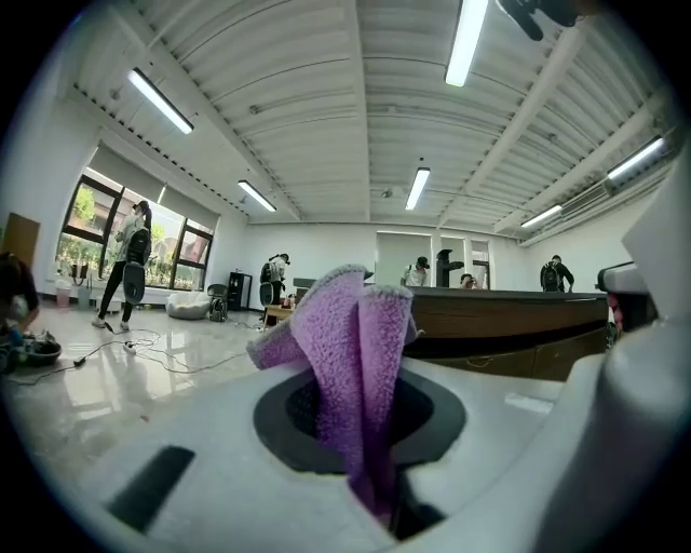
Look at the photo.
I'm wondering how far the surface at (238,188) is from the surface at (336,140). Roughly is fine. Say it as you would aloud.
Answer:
Nine feet.
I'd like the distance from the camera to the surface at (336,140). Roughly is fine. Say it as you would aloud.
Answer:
Seven feet.
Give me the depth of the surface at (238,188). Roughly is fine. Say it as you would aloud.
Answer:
Ten feet.
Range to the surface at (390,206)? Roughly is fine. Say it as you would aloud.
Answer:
Twelve feet.
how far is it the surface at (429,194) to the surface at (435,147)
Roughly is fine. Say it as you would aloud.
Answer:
Four feet.
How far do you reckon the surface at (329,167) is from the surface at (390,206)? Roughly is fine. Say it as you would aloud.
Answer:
Six feet.
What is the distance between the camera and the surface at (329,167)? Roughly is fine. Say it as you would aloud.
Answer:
Nine feet.
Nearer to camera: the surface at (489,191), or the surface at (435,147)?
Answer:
The surface at (435,147).
